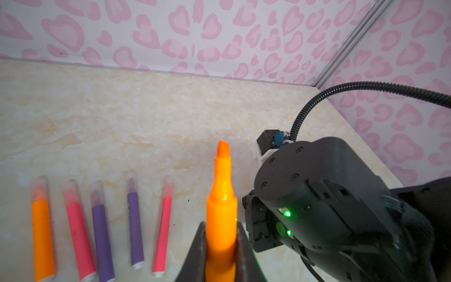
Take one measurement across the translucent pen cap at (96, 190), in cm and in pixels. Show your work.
True span ≈ 3.9 cm
Endpoints: (95, 181), (98, 205)
Apparent span = sqrt((98 - 95)^2 + (205 - 181)^2) = 24 px
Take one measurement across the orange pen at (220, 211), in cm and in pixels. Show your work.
True span ≈ 1.4 cm
Endpoints: (206, 211), (237, 212)
Apparent span = sqrt((237 - 206)^2 + (212 - 211)^2) = 31 px
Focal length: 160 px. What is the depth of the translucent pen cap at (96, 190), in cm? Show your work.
Distance from the camera = focal length * true span / apparent span = 160 * 3.9 / 24 = 26.0 cm
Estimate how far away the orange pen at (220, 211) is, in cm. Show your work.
Distance from the camera = focal length * true span / apparent span = 160 * 1.4 / 31 = 7.2 cm
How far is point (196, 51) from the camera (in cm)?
49.2
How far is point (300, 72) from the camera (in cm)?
68.1
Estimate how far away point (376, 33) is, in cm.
55.9
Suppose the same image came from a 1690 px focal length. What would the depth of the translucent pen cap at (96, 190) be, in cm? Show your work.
Distance from the camera = focal length * true span / apparent span = 1690 * 3.9 / 24 = 274.6 cm
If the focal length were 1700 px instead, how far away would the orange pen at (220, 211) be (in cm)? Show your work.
Distance from the camera = focal length * true span / apparent span = 1700 * 1.4 / 31 = 76.8 cm
